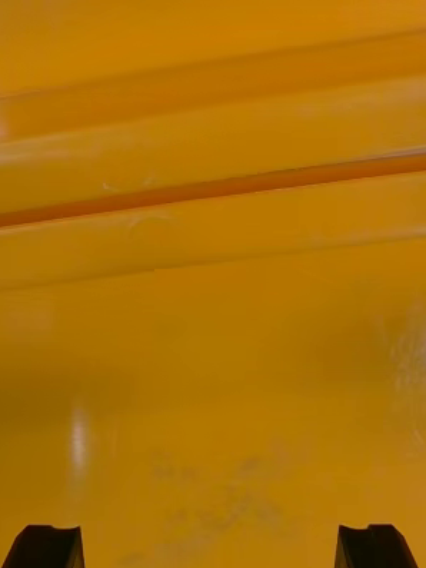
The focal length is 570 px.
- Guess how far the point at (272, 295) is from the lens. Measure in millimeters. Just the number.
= 203
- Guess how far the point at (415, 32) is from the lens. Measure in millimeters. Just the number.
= 167
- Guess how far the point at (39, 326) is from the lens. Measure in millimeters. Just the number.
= 206
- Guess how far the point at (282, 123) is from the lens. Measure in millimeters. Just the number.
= 115
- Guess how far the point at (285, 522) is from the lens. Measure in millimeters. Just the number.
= 246
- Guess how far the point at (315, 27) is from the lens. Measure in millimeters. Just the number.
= 166
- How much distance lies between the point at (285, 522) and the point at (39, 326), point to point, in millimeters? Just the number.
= 135
